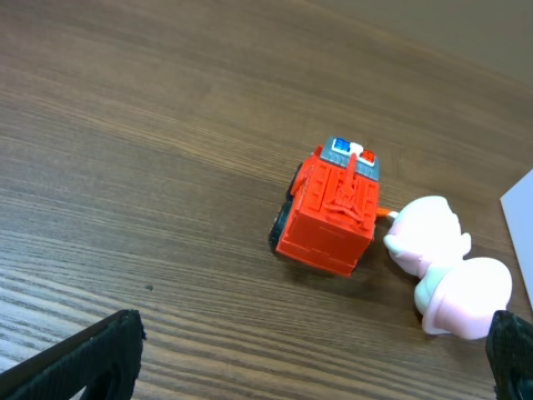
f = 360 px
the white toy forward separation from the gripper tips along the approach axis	10.5 cm
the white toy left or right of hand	Right
